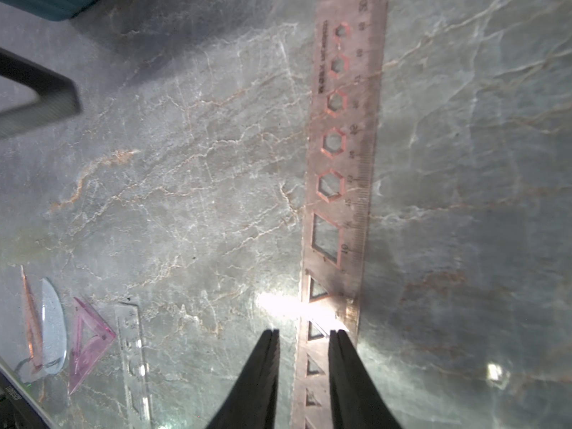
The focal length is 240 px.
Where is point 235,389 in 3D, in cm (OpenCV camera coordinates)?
(-1.4, 4.7, 7.1)

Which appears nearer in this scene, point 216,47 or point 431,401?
point 431,401

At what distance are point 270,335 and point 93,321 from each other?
23.7 cm

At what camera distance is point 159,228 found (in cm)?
18.6

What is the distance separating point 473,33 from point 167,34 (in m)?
0.177

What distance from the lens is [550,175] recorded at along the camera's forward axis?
3.07 inches

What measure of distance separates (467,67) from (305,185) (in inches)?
3.15

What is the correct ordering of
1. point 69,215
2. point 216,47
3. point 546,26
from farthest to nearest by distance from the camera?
point 69,215, point 216,47, point 546,26

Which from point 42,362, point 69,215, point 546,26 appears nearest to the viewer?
point 546,26

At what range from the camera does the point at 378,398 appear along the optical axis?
0.063 meters

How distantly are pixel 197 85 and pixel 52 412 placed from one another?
408mm

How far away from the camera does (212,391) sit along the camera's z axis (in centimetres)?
17.1

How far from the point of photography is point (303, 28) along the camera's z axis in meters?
0.118

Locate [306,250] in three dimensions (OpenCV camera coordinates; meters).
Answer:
(0.012, 0.017, 0.127)

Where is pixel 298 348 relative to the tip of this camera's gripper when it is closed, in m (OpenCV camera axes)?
(0.001, 0.020, 0.037)

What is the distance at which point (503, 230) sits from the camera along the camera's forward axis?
8.5 cm

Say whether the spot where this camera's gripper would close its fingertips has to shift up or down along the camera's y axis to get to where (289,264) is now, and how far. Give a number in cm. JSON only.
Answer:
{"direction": "up", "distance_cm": 2.3}

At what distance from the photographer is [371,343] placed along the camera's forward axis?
0.372 feet

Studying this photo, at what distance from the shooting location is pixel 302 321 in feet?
0.429

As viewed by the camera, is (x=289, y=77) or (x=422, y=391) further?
(x=289, y=77)

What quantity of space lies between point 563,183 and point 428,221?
0.143 ft

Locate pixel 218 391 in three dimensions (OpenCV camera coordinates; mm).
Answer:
(-44, 111, 168)

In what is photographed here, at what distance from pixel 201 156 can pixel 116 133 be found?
97 mm

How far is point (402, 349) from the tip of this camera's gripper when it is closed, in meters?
0.048

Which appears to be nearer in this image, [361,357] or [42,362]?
[361,357]

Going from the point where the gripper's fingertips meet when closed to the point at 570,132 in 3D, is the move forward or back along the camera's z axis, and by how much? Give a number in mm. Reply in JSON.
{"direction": "back", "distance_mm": 22}

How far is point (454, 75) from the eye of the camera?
0.292ft
